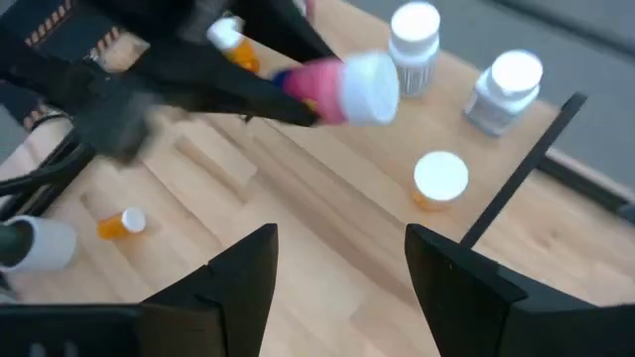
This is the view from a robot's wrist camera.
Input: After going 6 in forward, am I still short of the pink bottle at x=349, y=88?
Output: no
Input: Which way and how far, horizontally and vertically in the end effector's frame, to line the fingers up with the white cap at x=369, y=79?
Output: Go 0.7 in right and 1.8 in up.
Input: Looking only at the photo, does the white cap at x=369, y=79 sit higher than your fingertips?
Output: Yes.
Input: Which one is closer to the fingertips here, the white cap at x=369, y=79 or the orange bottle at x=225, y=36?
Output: the white cap
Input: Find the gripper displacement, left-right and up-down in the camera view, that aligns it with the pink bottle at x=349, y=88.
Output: Correction is 0.3 in right and 1.6 in up.
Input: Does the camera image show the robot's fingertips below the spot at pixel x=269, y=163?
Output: Yes.
